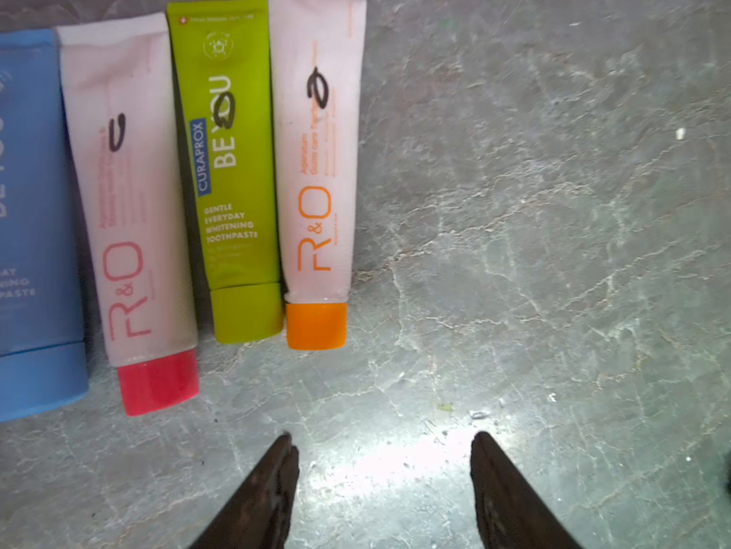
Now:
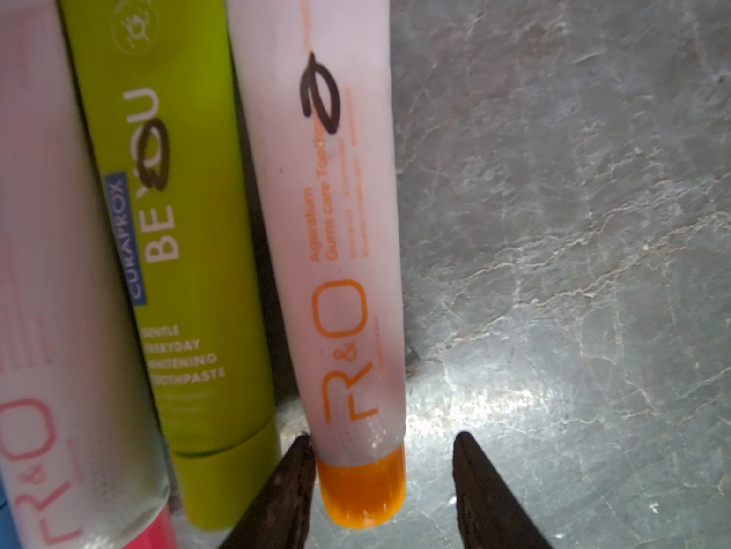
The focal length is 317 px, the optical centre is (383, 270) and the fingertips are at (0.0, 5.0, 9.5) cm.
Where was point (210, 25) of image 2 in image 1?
[262, 48]
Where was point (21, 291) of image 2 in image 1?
[133, 180]
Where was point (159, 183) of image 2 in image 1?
[227, 125]
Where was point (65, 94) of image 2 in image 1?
[168, 78]
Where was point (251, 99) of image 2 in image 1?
[278, 85]
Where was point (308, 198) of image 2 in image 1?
[304, 139]
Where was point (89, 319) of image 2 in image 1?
[170, 202]
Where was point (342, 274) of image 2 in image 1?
[318, 183]
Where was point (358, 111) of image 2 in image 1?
[339, 100]
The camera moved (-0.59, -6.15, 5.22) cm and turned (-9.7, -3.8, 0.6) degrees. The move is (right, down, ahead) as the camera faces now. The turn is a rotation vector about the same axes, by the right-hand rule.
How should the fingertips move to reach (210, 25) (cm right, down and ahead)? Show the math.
Match in image 1: (262, 48)
Lens distortion: small, but non-square pixels can throw off triangulation
Depth ≈ 8.3 cm
Right of the camera ≈ -4.6 cm
Down from the camera ≈ -6.0 cm
From the fingertips = (right, down, depth) - fingertips = (-4.6, -6.0, 8.3) - (0.0, 5.0, 9.5) = (-4.6, -11.0, -1.2) cm
Between the fingers? no
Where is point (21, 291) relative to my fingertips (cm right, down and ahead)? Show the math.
Match in image 1: (133, 180)
Lens distortion: small
Without the rotation = (133, 180) rotated by (9.7, 3.8, -0.6) degrees = (150, 127)
Parallax in y = 127 - 291 = -164 px
Pixels from centre = 127 - 270 = -143 px
Depth = (focal length × move down - pixels from centre × move ahead) / parallax = (317 × (-6.15) - (-143) × 5.22) / (-164) = (-1949.55 - (-746.46)) / (-164) = -1203.09 / (-164) = 7.3 cm
Right of the camera = (x - centre x) × depth / focal length = (21 - 383) × 7.3 / 317 = -8.3 cm
Down from the camera = (y - centre y) × depth / focal length = (291 - 270) × 7.3 / 317 = 0.5 cm
From the fingertips = (right, down, depth) - fingertips = (-8.3, 0.5, 7.3) - (0.0, 5.0, 9.5) = (-8.3, -4.5, -2.2) cm
Between the fingers? no
